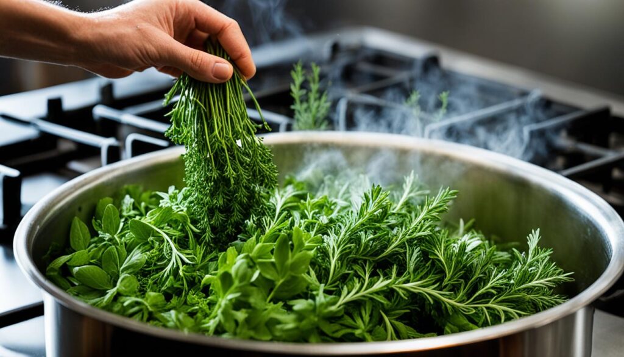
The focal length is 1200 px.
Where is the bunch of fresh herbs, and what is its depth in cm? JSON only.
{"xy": [305, 264], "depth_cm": 70.9}
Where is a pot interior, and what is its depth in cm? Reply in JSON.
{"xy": [434, 166], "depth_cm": 93.5}
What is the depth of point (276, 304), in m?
0.705
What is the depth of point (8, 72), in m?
1.242
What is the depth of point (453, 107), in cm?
114.0
